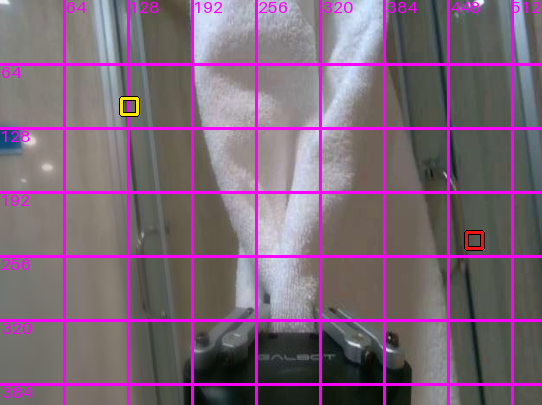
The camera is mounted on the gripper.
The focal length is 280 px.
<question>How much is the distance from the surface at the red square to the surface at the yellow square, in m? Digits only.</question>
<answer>0.988</answer>
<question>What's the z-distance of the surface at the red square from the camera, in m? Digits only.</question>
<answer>0.838</answer>
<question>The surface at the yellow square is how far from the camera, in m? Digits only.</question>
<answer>0.665</answer>
